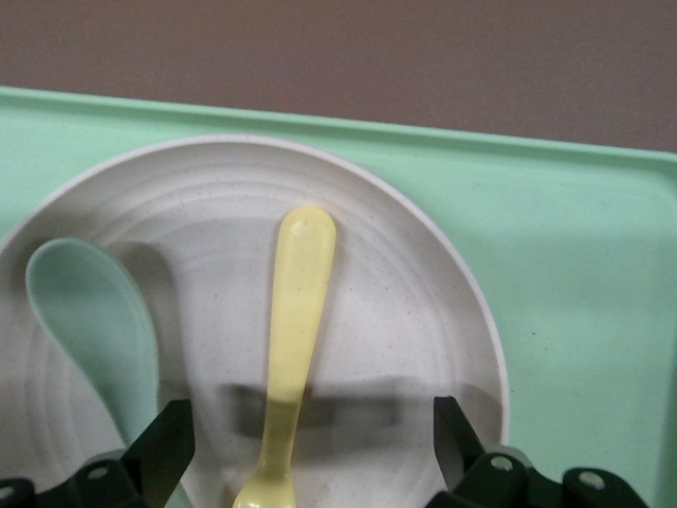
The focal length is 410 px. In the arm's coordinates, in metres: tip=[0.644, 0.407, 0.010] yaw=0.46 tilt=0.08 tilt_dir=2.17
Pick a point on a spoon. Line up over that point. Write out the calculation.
Spoon: pixel (91, 318)
Spot straight below the gripper: (314, 400)
Gap right in the picture: about -0.078 m
Gap up in the picture: about 0.039 m
Picture right, in the arm's axes = (cos(yaw), sin(yaw)) = (cos(0.46), sin(0.46)) = (0.896, 0.444)
Picture up, in the arm's axes = (-sin(yaw), cos(yaw)) = (-0.444, 0.896)
Move = gap right * picture right + gap up * picture up = -0.078 * (0.896, 0.444) + 0.039 * (-0.444, 0.896) = (-0.087, 0.000) m
New position = tip + move = (0.644, 0.407) + (-0.087, 0.000) = (0.557, 0.407) m
Length of the move = sqrt((-0.087)^2 + 0.000^2) = 0.087 m
Lined up before the move (within 0.02 m)? 0.087 >= 0.02, so no
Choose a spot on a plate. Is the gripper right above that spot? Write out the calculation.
Plate: pixel (423, 329)
Spot straight below the gripper: (314, 400)
Gap right in the picture: about 0.046 m
Gap up in the picture: about 0.029 m
Picture right, in the arm's axes = (cos(yaw), sin(yaw)) = (cos(0.46), sin(0.46)) = (0.896, 0.444)
Picture up, in the arm's axes = (-sin(yaw), cos(yaw)) = (-0.444, 0.896)
Move = gap right * picture right + gap up * picture up = 0.046 * (0.896, 0.444) + 0.029 * (-0.444, 0.896) = (0.028, 0.046) m
New position = tip + move = (0.644, 0.407) + (0.028, 0.046) = (0.672, 0.453) m
Length of the move = sqrt(0.028^2 + 0.046^2) = 0.054 m
Lined up (within 0.02 m)? 0.054 >= 0.02, so no
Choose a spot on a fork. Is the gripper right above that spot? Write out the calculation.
Fork: pixel (291, 349)
Spot straight below the gripper: (314, 400)
Gap right in the picture: about -0.007 m
Gap up in the picture: about 0.024 m
Picture right, in the arm's axes = (cos(yaw), sin(yaw)) = (cos(0.46), sin(0.46)) = (0.896, 0.444)
Picture up, in the arm's axes = (-sin(yaw), cos(yaw)) = (-0.444, 0.896)
Move = gap right * picture right + gap up * picture up = -0.007 * (0.896, 0.444) + 0.024 * (-0.444, 0.896) = (-0.017, 0.018) m
New position = tip + move = (0.644, 0.407) + (-0.017, 0.018) = (0.627, 0.425) m
Length of the move = sqrt((-0.017)^2 + 0.018^2) = 0.025 m
Lined up (within 0.02 m)? 0.025 >= 0.02, so no
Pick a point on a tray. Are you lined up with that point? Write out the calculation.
Tray: pixel (591, 275)
Spot straight below the gripper: (314, 400)
Gap right in the picture: about 0.117 m
Gap up in the picture: about 0.049 m
Picture right, in the arm's axes = (cos(yaw), sin(yaw)) = (cos(0.46), sin(0.46)) = (0.896, 0.444)
Picture up, in the arm's axes = (-sin(yaw), cos(yaw)) = (-0.444, 0.896)
Move = gap right * picture right + gap up * picture up = 0.117 * (0.896, 0.444) + 0.049 * (-0.444, 0.896) = (0.083, 0.096) m
New position = tip + move = (0.644, 0.407) + (0.083, 0.096) = (0.727, 0.503) m
Length of the move = sqrt(0.083^2 + 0.096^2) = 0.127 m
Lined up (within 0.02 m)? 0.127 >= 0.02, so no
